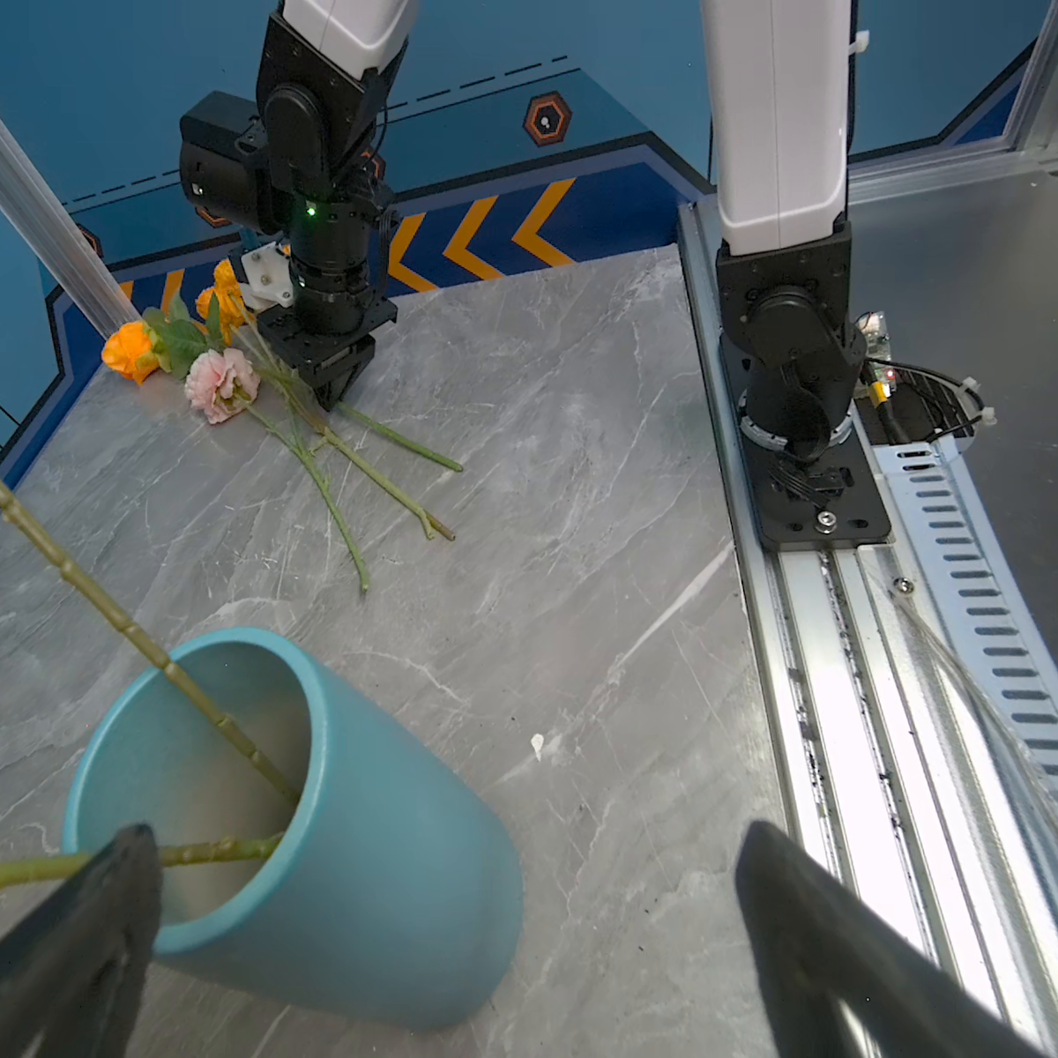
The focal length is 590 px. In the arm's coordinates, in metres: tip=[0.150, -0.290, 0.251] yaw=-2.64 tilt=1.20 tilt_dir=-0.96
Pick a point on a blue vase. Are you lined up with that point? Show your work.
Blue vase: pixel (368, 923)
Spot straight below the gripper: (590, 996)
Gap right in the picture ~ -0.043 m
Gap up in the picture ~ 0.005 m
Picture right, in the arm's axes = (cos(yaw), sin(yaw)) = (cos(-2.64), sin(-2.64)) = (-0.877, -0.481)
Picture up, in the arm's axes = (-sin(yaw), cos(yaw)) = (0.481, -0.877)
Move = gap right * picture right + gap up * picture up = -0.043 * (-0.877, -0.481) + 0.005 * (0.481, -0.877) = (0.040, 0.016) m
New position = tip + move = (0.150, -0.290) + (0.040, 0.016) = (0.190, -0.274) m
Length of the move = sqrt(0.040**2 + 0.016**2) = 0.043 m
Lined up (within 0.02 m)? 0.043 >= 0.02, so no
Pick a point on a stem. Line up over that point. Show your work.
Stem: pixel (163, 659)
Spot straight below the gripper: (590, 996)
Gap right in the picture ~ -0.086 m
Gap up in the picture ~ 0.057 m
Picture right, in the arm's axes = (cos(yaw), sin(yaw)) = (cos(-2.64), sin(-2.64)) = (-0.877, -0.481)
Picture up, in the arm's axes = (-sin(yaw), cos(yaw)) = (0.481, -0.877)
Move = gap right * picture right + gap up * picture up = -0.086 * (-0.877, -0.481) + 0.057 * (0.481, -0.877) = (0.103, -0.009) m
New position = tip + move = (0.150, -0.290) + (0.103, -0.009) = (0.253, -0.299) m
Length of the move = sqrt(0.103**2 + (-0.009)**2) = 0.103 m
Lined up already (within 0.02 m)? 0.103 >= 0.02, so no
